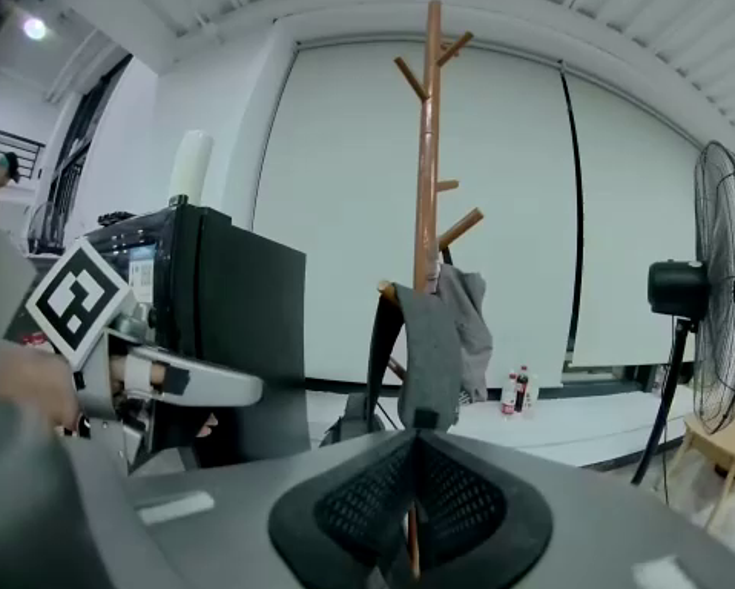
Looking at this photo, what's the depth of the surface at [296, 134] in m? approximately 1.177 m
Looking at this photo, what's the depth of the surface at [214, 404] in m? approximately 0.160 m
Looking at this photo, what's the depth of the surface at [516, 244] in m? approximately 0.960 m
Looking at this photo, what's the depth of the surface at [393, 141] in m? approximately 1.072 m
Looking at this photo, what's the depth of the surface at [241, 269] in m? approximately 0.383 m
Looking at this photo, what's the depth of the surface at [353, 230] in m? approximately 1.113 m
